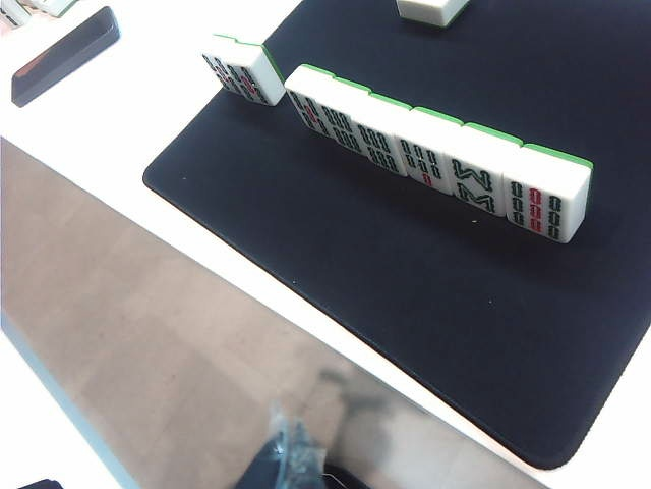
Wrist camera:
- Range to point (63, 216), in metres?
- 1.535 metres
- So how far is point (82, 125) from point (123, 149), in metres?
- 0.085 metres
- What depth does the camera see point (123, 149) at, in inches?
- 16.9 inches
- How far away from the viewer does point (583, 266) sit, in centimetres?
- 22.8 centimetres
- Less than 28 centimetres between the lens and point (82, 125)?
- no
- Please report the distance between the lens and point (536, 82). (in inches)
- 11.4 inches
